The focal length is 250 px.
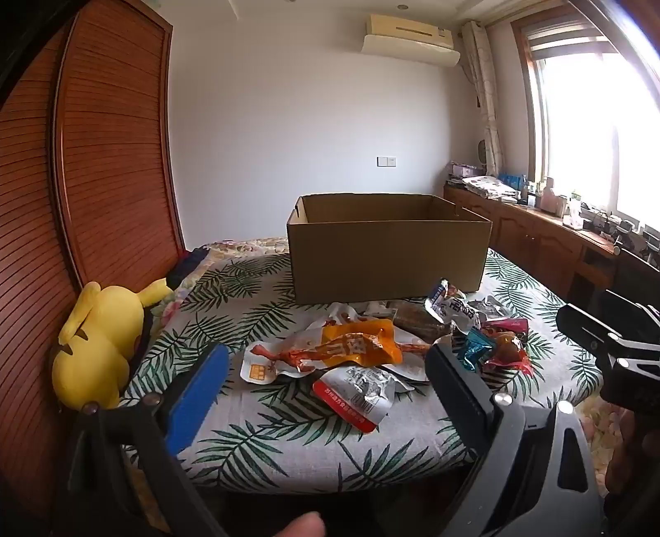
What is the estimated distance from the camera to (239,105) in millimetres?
1690

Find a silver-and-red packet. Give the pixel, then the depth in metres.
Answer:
(359, 393), 0.202 metres

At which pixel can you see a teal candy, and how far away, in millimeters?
(474, 349), 235 millimeters

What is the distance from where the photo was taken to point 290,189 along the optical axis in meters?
2.077

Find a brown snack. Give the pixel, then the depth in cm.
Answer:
[510,345], 21.3 cm

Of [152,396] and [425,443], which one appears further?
[425,443]

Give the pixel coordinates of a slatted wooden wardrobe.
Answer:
(103,145)

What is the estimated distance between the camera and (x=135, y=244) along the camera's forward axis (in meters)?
0.792

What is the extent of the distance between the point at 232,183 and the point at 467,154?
223.7 cm

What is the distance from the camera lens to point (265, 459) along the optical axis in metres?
0.156

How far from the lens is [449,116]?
1.842 metres

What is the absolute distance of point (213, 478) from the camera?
0.136 m

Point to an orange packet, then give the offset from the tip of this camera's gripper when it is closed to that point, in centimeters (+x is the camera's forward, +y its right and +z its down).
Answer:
[359, 345], offset (11.9, 3.2, 3.7)

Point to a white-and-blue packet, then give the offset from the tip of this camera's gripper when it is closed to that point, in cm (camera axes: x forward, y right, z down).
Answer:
[452, 308], offset (15.7, 15.5, 0.8)

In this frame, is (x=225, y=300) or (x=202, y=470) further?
(x=225, y=300)

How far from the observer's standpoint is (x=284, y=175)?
6.608 feet

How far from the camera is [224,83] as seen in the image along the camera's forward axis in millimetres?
1570

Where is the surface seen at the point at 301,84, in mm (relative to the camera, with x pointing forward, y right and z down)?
(1664, -222, -1565)

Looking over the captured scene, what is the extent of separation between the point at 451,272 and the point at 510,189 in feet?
5.783

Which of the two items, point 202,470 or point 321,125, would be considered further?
point 321,125

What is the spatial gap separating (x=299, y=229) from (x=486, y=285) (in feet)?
1.125

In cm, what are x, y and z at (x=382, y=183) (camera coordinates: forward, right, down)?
(211.6, 48.4, -80.6)

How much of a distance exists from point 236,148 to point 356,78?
3.914 ft
